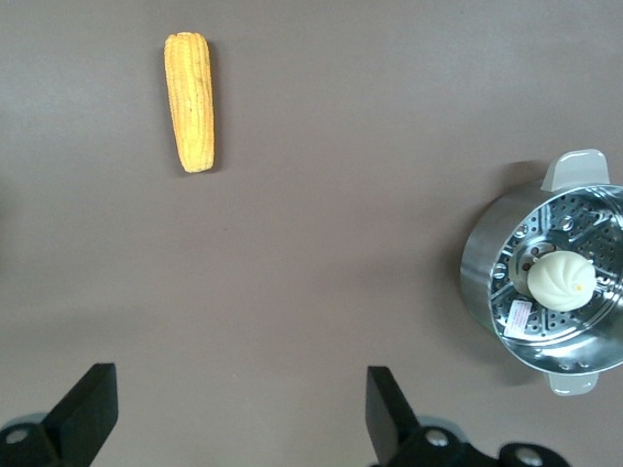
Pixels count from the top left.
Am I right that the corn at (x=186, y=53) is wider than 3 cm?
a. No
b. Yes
b. Yes
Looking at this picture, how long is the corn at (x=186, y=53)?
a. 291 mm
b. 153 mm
b. 153 mm
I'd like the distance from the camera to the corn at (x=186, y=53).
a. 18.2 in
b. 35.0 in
a. 18.2 in
